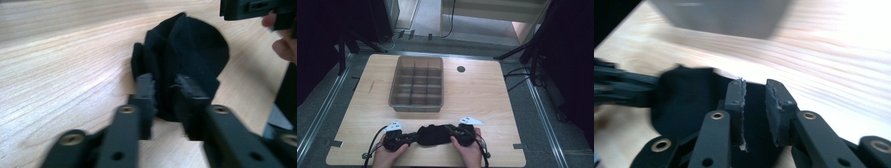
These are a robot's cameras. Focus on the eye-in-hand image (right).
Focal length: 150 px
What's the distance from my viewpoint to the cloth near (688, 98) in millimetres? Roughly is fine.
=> About 171 mm.
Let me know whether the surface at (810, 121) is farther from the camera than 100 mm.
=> No.
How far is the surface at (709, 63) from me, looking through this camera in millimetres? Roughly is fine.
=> About 210 mm.
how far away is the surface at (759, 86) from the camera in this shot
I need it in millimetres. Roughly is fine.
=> About 163 mm.
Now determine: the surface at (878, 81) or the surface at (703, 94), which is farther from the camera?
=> The surface at (703, 94).
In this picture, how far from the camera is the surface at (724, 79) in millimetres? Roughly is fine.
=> About 185 mm.
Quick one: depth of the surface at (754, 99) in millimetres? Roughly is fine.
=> About 153 mm.
